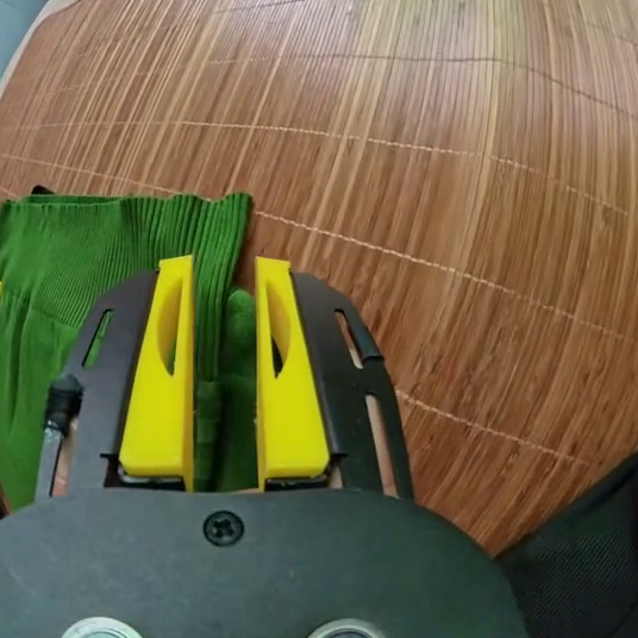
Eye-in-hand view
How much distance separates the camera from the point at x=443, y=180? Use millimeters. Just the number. 147
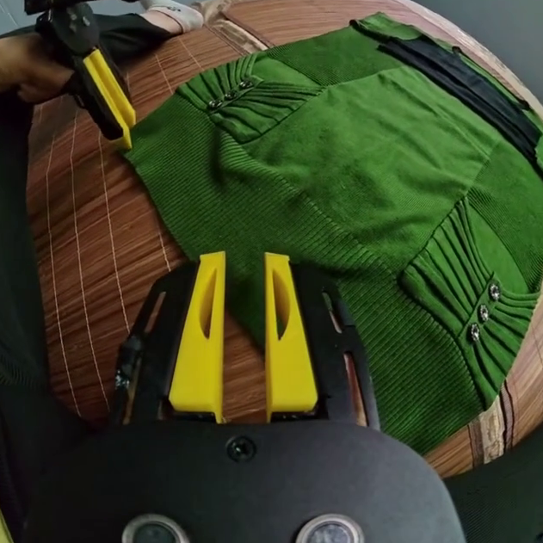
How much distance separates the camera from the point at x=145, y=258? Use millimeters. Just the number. 209
